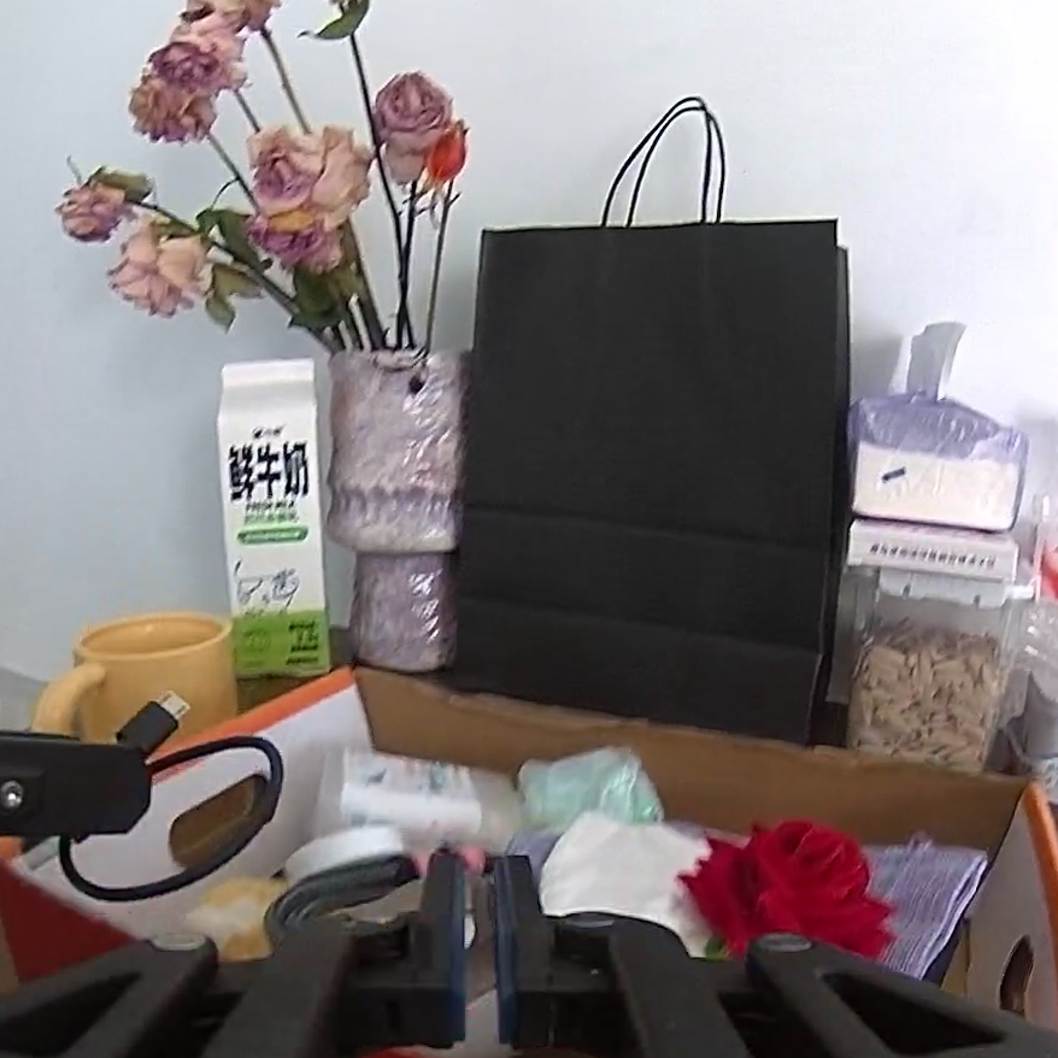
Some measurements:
In the robot's view, is the box seen at 270,439 narrower than 4 cm? no
Which vertical direction in the frame gets the red fabric rose over to the box seen at 270,439? up
Which horizontal direction in the frame leads the white cloth seen at 605,863 to the red fabric rose? right
The red fabric rose is where the box seen at 270,439 has to end up. Which way does it move, left or right? right
